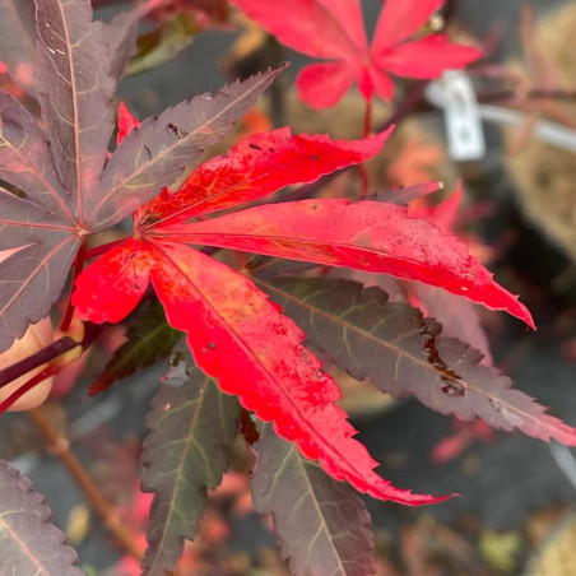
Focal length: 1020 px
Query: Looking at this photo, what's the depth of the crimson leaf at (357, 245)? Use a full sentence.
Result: As far as I can tell, the crimson leaf at (357, 245) is 17.6 cm from the camera.
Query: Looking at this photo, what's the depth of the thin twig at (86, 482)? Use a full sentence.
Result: As far as I can tell, the thin twig at (86, 482) is 29.7 cm from the camera.
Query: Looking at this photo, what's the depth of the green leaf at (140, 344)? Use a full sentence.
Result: As far as I can tell, the green leaf at (140, 344) is 21.5 cm from the camera.
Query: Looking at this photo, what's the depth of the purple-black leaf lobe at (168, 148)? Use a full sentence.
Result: As far as I can tell, the purple-black leaf lobe at (168, 148) is 18.3 cm from the camera.
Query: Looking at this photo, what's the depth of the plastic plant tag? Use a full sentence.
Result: As far as I can tell, the plastic plant tag is 34.7 cm from the camera.
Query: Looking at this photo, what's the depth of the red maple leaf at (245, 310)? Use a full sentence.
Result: As far as I can tell, the red maple leaf at (245, 310) is 17.8 cm from the camera.
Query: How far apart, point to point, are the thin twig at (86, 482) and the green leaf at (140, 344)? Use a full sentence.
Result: The distance separating the thin twig at (86, 482) and the green leaf at (140, 344) is roughly 9.7 cm.
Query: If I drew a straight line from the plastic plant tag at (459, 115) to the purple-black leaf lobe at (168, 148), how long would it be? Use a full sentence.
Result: The distance from the plastic plant tag at (459, 115) to the purple-black leaf lobe at (168, 148) is 18.6 cm.
